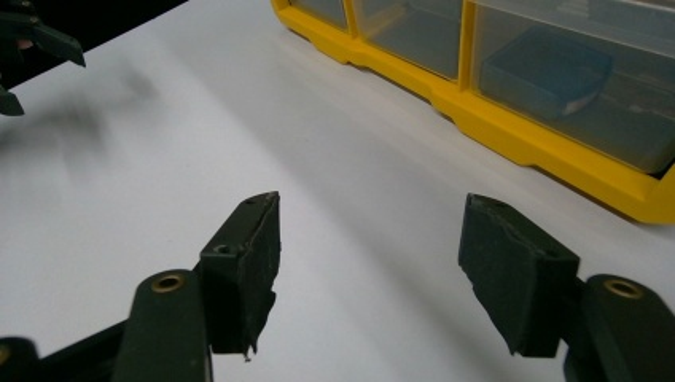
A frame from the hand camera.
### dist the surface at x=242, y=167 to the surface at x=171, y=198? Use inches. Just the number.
2.4

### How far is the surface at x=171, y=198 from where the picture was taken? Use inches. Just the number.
10.9

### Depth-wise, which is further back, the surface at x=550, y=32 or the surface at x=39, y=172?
surface at x=39, y=172

